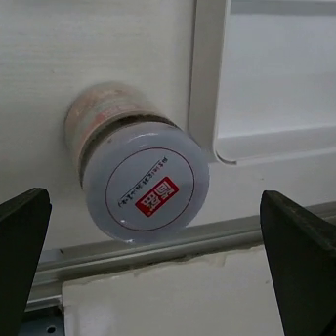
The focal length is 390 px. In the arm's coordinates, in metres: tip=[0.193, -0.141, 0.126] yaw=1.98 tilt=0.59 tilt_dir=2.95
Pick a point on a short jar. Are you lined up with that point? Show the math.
Short jar: at (143, 178)
Where the gripper would land: (132, 168)
Offset right in the picture ~ 0.005 m
Offset up in the picture ~ -0.006 m
Picture right, in the arm's axes = (cos(yaw), sin(yaw)) = (cos(1.98), sin(1.98)) = (-0.398, 0.917)
Picture up, in the arm's axes = (-sin(yaw), cos(yaw)) = (-0.917, -0.398)
Move = offset right * picture right + offset up * picture up = 0.005 * (-0.398, 0.917) + (-0.006) * (-0.917, -0.398) = (0.004, 0.007) m
Target = tip + move = (0.193, -0.141) + (0.004, 0.007) = (0.197, -0.134) m
Distance to move = sqrt(0.004**2 + 0.007**2) = 0.008 m
Lined up (within 0.02 m)? 0.008 < 0.02, so yes
